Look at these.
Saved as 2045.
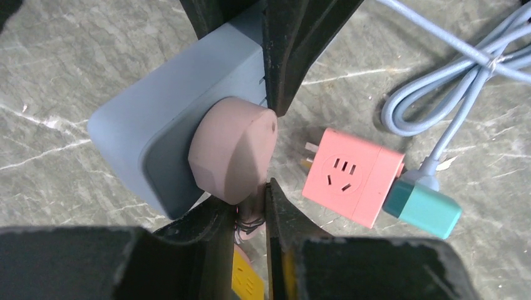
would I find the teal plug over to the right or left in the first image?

Right

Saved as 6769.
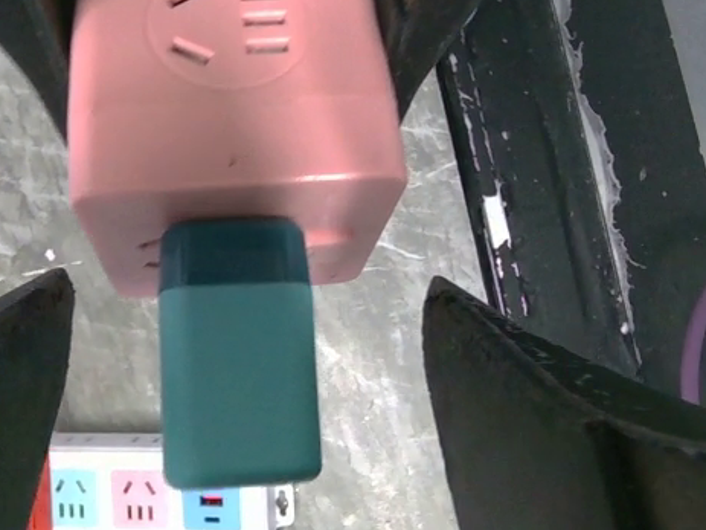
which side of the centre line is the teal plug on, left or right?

Left

